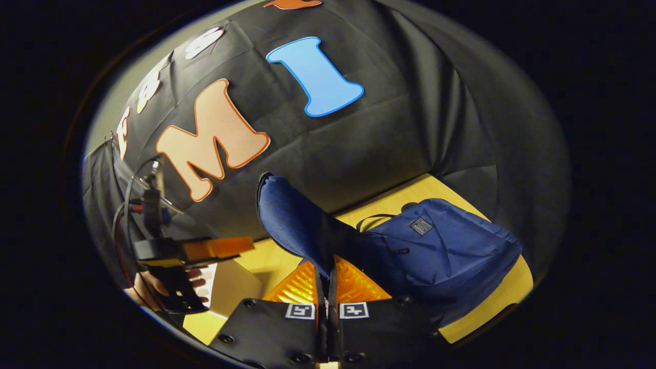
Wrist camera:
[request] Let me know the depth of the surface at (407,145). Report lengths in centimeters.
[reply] 46.2
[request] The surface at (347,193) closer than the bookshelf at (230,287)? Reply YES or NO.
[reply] NO
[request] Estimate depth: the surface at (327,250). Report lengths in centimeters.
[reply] 13.5
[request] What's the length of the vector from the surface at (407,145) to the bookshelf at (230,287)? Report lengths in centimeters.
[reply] 70.4
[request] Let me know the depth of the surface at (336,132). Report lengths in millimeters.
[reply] 432
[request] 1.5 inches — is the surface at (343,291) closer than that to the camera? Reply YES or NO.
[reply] NO
